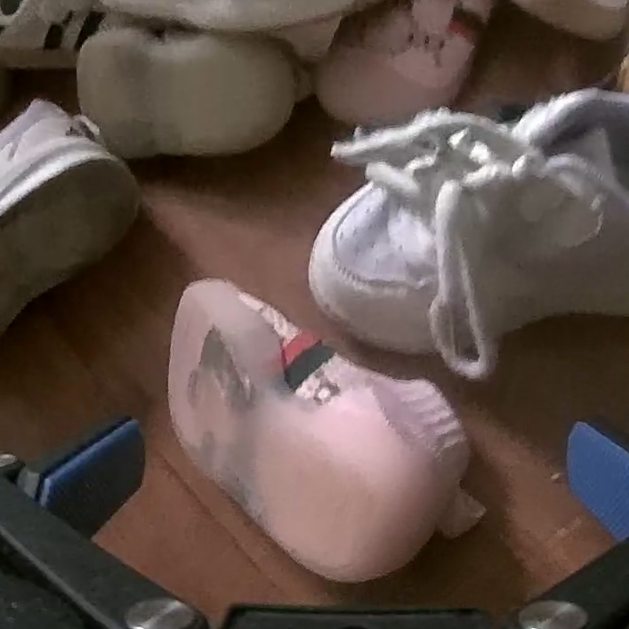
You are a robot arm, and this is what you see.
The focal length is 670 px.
- depth reading for the pink shoe at 346,460: 19.7 centimetres
- the pink shoe at 346,460 width, estimated: 6.4 centimetres
- depth at the white sneaker at 603,204: 19.3 centimetres
